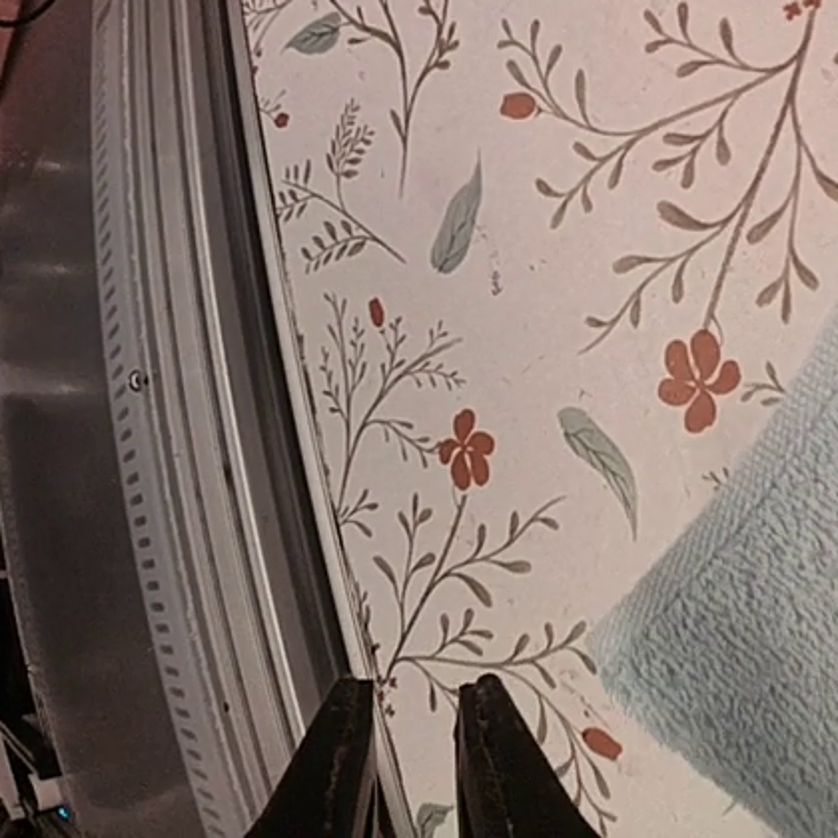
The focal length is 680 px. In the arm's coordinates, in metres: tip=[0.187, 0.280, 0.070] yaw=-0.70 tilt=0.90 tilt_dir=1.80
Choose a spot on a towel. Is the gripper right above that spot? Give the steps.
Towel: pixel (831, 643)
Going straight down, the gripper lands at: (617, 599)
Error right in the picture ≈ 0.049 m
Error up in the picture ≈ -0.002 m
Picture right, in the arm's axes = (cos(yaw), sin(yaw)) = (cos(-0.70), sin(-0.70)) = (0.765, -0.644)
Picture up, in the arm's axes = (-sin(yaw), cos(yaw)) = (0.644, 0.765)
Move = error right × picture right + error up × picture up = 0.049 × (0.765, -0.644) + (-0.002) × (0.644, 0.765) = (0.036, -0.033) m
Goal = tip + move = (0.187, 0.280) + (0.036, -0.033) = (0.223, 0.247) m
Distance to move = √(0.036² + (-0.033)²) = 0.049 m
Lined up (within 0.02 m)? 0.049 ≥ 0.02, so no
